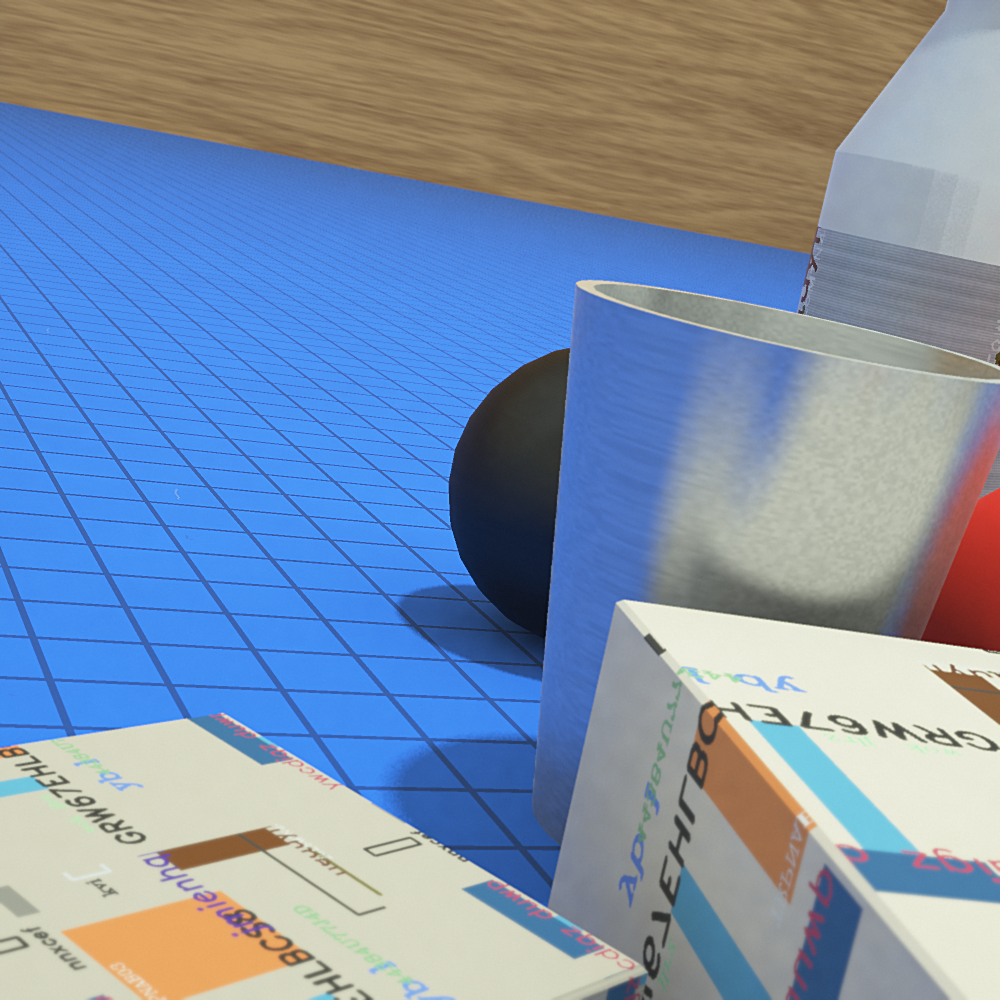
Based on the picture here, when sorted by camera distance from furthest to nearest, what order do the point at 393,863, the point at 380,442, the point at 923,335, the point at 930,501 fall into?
the point at 380,442, the point at 923,335, the point at 930,501, the point at 393,863

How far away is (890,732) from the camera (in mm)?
205

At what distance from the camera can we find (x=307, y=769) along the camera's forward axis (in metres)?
0.221

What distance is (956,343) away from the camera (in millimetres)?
368

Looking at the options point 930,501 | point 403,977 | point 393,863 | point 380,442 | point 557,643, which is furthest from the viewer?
point 380,442

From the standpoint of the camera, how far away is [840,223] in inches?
14.99

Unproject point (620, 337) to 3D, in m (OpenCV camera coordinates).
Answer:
(0.019, -0.025, 0.258)

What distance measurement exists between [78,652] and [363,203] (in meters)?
1.751

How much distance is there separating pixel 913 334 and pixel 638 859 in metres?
0.189

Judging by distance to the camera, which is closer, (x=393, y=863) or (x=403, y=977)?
(x=403, y=977)

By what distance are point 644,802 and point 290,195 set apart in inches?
68.51

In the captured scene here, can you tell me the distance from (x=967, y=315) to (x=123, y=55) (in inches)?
106.93

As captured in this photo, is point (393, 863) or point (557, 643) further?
point (557, 643)

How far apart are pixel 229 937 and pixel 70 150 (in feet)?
6.015

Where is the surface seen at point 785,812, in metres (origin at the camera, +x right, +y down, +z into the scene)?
(0.030, 0.033, 0.176)

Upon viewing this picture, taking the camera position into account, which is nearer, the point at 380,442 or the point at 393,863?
the point at 393,863

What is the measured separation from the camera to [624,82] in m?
3.248

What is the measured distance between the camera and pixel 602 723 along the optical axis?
9.43 inches

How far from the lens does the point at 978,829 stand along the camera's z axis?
0.178 meters

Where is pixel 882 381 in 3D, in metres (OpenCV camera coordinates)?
(0.056, -0.017, 0.243)

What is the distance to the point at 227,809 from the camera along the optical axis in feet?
0.669

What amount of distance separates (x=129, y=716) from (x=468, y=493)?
0.344 feet

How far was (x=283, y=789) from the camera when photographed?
0.213 meters
